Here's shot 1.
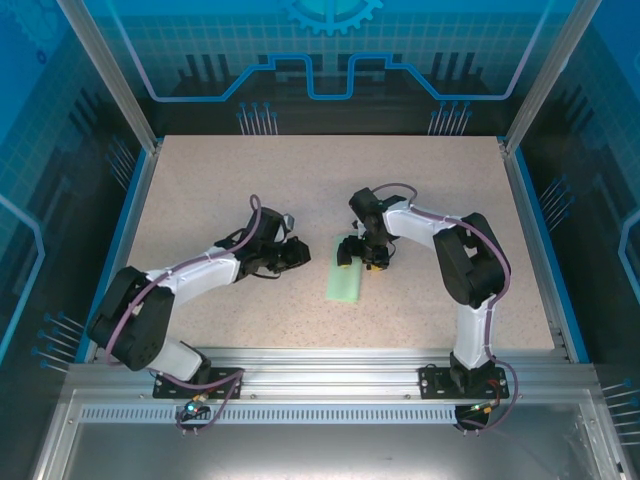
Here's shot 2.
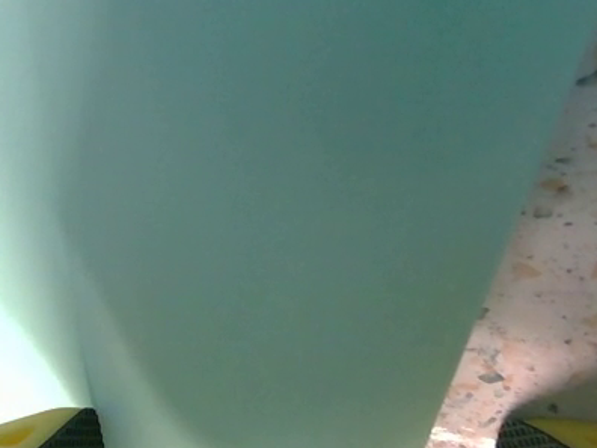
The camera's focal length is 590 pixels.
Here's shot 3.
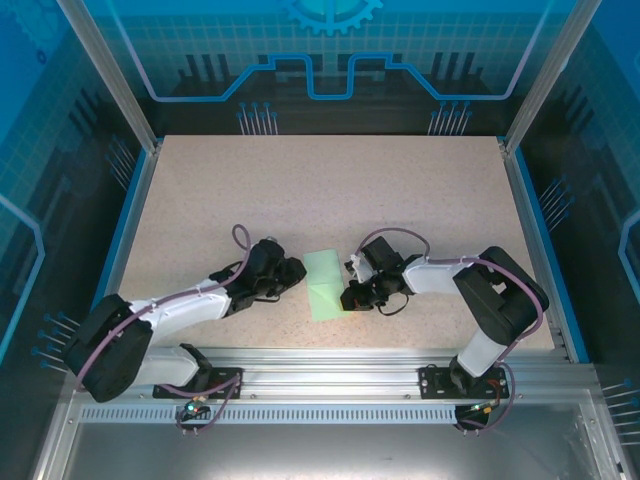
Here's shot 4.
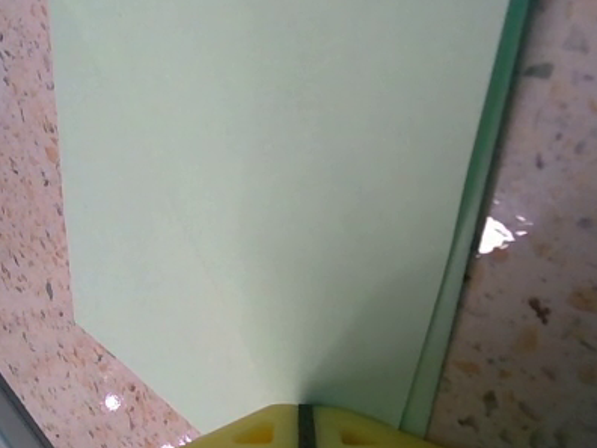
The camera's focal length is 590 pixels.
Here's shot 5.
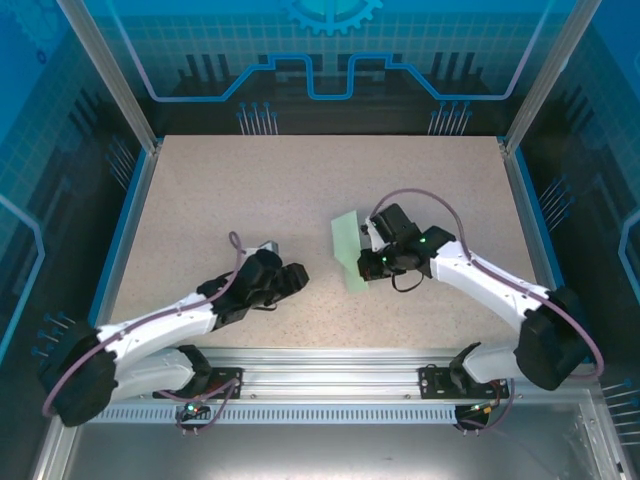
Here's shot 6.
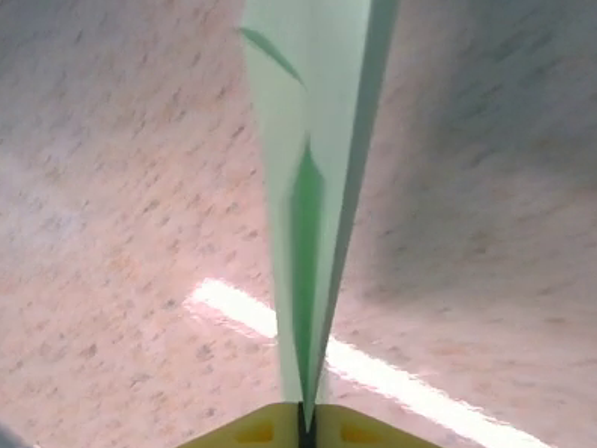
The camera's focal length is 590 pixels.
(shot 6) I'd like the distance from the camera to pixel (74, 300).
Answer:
From where the picture was taken, pixel (74, 300) is about 256 mm away.
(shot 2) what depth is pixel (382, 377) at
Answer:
Seen from the camera, pixel (382, 377) lies at a depth of 90 mm.
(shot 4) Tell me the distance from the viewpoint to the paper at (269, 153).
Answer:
The z-distance from the camera to the paper at (269, 153) is 84 mm.
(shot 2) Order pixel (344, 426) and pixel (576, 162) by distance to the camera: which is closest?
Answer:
When pixel (344, 426) and pixel (576, 162) are compared by distance to the camera, the closer is pixel (576, 162).
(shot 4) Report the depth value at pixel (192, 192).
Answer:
Relative to the camera, pixel (192, 192) sits at a depth of 100 mm.
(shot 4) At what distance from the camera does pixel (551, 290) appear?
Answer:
From where the picture was taken, pixel (551, 290) is about 62 mm away.
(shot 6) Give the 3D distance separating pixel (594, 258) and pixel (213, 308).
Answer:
Pixel (594, 258) and pixel (213, 308) are 133 mm apart.
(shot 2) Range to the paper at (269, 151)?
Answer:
The paper at (269, 151) appears at a camera distance of 76 mm.
